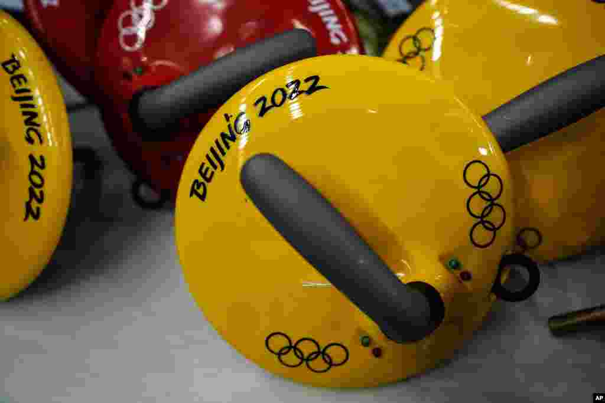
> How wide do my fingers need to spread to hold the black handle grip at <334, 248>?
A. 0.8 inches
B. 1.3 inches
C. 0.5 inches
B
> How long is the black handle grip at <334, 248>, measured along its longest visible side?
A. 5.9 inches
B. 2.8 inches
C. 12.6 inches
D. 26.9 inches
A
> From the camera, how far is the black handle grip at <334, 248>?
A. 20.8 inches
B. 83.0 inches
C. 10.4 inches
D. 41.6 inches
A
